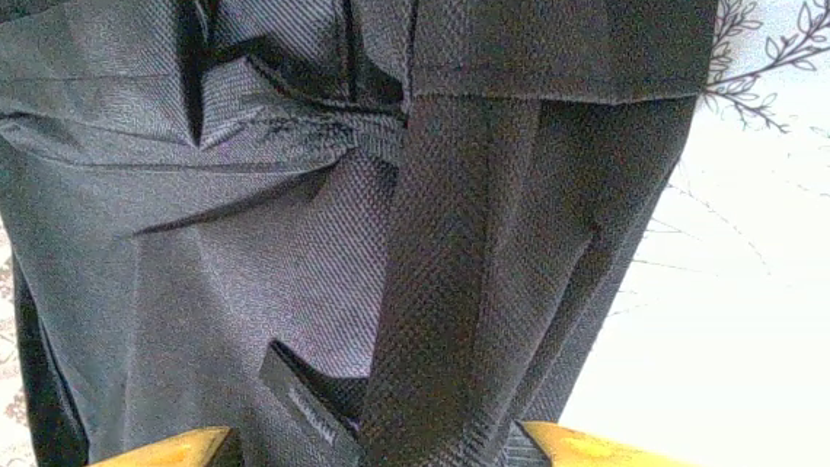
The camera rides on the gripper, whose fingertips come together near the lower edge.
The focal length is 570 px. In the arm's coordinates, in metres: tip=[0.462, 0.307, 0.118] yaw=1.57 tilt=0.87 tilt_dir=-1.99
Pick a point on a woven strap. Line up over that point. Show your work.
Woven strap: pixel (459, 322)
Spot straight below the gripper: (563, 359)
Gap right in the image: about 0.013 m (measured in the arm's xy plane; from this camera angle, the point appears left of the landing spot)
Gap up in the image: about 0.024 m
Image right, in the arm's axes = (cos(yaw), sin(yaw)) = (cos(1.57), sin(1.57)) = (0.001, 1.000)
Image up, in the arm's axes = (-sin(yaw), cos(yaw)) = (-1.000, 0.001)
Move = gap right * image right + gap up * image up = 0.013 * (0.001, 1.000) + 0.024 * (-1.000, 0.001) = (-0.024, 0.013) m
Goal = tip + move = (0.462, 0.307) + (-0.024, 0.013) = (0.438, 0.320) m
Length of the move = sqrt((-0.024)^2 + 0.013^2) = 0.027 m
Lined up already (within 0.02 m)? 0.027 >= 0.02, so no
